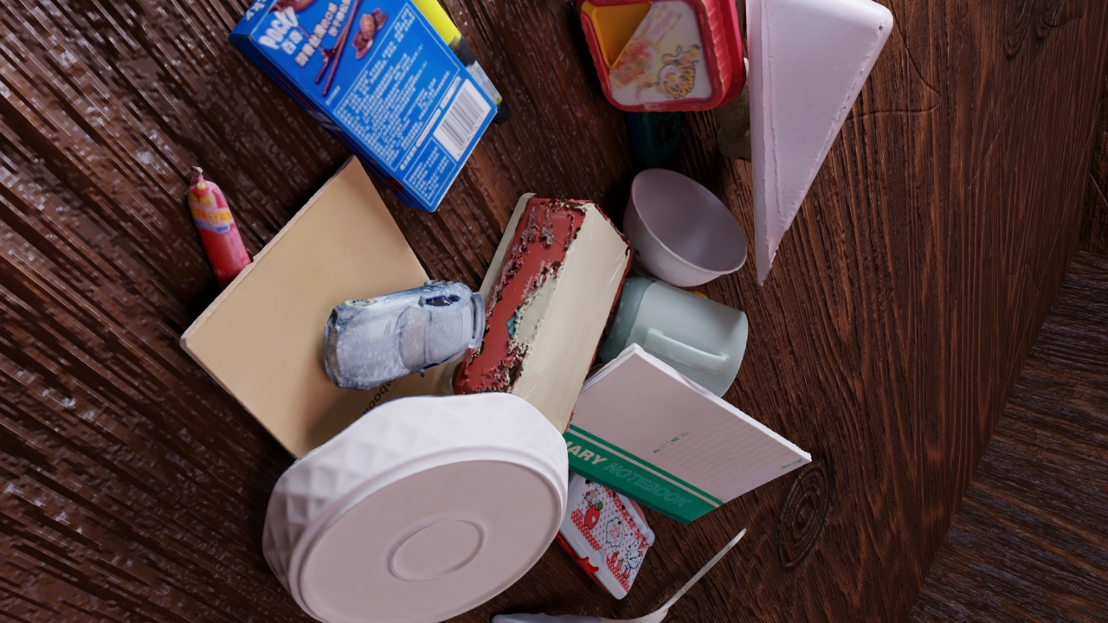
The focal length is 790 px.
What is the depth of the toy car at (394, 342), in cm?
50.2
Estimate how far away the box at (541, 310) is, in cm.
58.3
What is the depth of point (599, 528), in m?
0.75
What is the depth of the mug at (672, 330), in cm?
65.2
